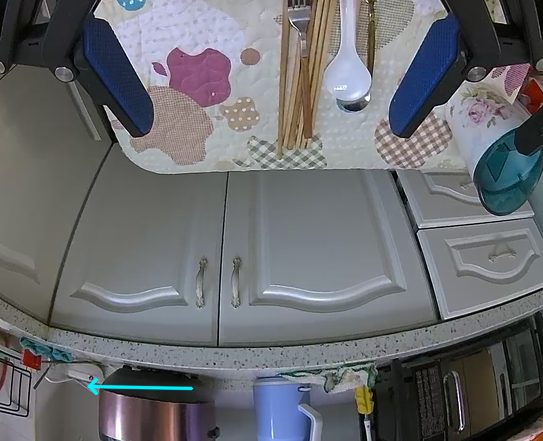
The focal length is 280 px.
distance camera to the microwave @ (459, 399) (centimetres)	41.6
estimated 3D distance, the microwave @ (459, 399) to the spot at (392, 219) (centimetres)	46.4
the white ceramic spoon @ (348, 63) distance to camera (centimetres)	26.2
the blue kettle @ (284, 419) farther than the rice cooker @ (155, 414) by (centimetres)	11.5
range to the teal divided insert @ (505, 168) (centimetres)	27.7
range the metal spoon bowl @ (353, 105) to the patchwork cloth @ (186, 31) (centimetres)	20.6
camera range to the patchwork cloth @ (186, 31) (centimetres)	23.1
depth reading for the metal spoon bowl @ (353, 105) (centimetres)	30.1
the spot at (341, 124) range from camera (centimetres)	34.2
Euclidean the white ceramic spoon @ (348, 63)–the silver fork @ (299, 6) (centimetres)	8.3
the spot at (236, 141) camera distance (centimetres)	36.1
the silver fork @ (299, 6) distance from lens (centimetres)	21.3
